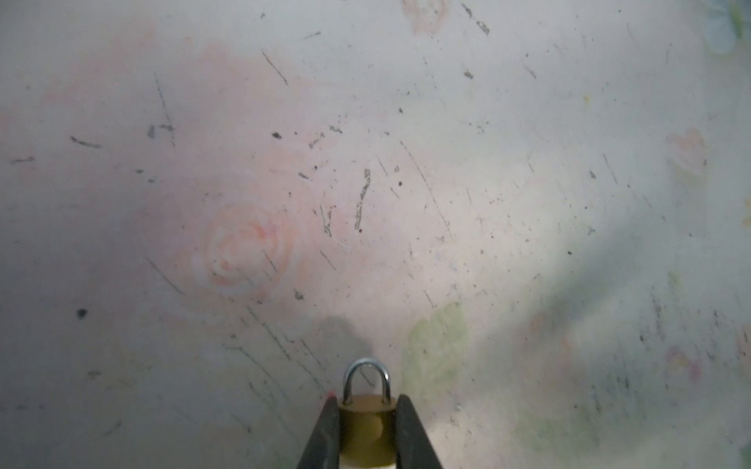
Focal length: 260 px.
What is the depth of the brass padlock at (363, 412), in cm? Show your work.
Real span ≈ 1.8 cm
Edges: (340, 412), (394, 412)
Span in pixels = 394 - 340 = 54 px
Distance = focal length × real span / span in pixels = 260 × 1.8 / 54 = 8.7 cm
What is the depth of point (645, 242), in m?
0.16
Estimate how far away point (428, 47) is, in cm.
14.1
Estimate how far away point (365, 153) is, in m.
0.12
